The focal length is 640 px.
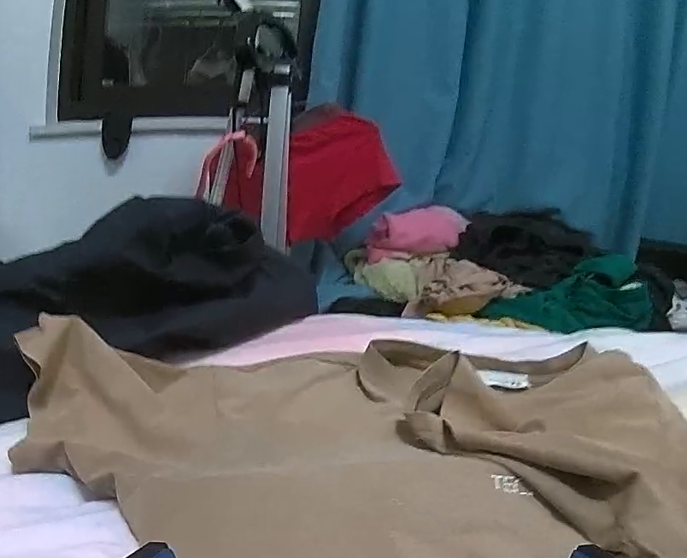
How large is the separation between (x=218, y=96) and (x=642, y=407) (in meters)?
1.544

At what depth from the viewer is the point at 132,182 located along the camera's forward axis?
169.8 centimetres

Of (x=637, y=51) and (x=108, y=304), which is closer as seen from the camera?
(x=108, y=304)

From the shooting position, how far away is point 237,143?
123.2cm

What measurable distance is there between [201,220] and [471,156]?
123.3cm

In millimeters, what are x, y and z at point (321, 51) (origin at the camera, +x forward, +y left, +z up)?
(1552, 59, 583)

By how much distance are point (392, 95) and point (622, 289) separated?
746 mm

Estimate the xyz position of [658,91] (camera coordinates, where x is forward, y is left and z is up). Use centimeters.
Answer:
(169.2, -92.3, 60.2)

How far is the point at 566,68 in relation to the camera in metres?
1.662

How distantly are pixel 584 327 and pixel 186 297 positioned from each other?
3.288 ft

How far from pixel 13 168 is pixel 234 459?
5.276 feet

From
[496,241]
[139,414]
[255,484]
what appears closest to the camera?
[255,484]

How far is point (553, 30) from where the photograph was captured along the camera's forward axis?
1.630 m

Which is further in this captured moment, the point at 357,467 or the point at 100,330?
the point at 100,330

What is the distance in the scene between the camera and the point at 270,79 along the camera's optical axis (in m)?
1.112

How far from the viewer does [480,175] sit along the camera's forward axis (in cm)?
170.0

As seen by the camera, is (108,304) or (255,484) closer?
(255,484)

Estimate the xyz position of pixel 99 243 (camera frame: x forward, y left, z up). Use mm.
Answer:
(505, 202, 35)

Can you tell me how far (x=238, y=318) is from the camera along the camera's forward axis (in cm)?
59.3

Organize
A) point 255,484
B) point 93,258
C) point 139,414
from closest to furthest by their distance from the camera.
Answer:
point 255,484
point 139,414
point 93,258

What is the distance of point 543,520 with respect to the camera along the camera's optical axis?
1.118ft

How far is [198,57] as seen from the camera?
1757mm

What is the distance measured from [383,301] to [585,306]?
1.501ft
